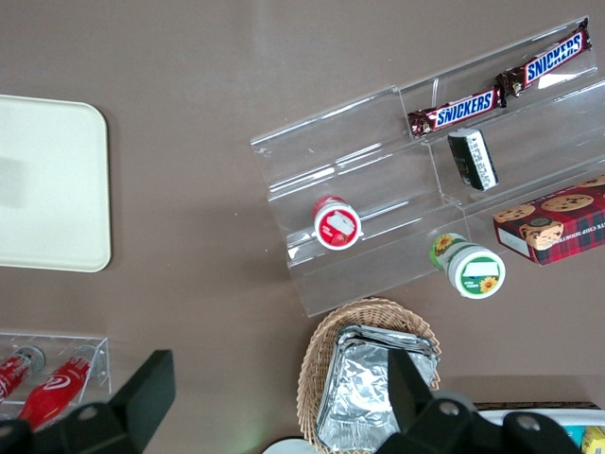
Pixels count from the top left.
### How far away does the spot at (102, 277) sit from the point where this was shot? (Unit: metres)
About 0.612 m

### The spot at (407, 243) — depth? (Unit: metres)
About 0.494 m

### So how far is the spot at (233, 244) from the spot at (407, 243)? (Unit: metres)
About 0.274 m

### Checking: how far is the spot at (390, 134) from my camera right now? (Unit: metres)
About 0.563 m

### depth from camera for the spot at (126, 323)
(Unit: metres)
About 0.635 m

### From this vantage point, how far off is the spot at (396, 205)? (Unit: metres)
About 0.590 m

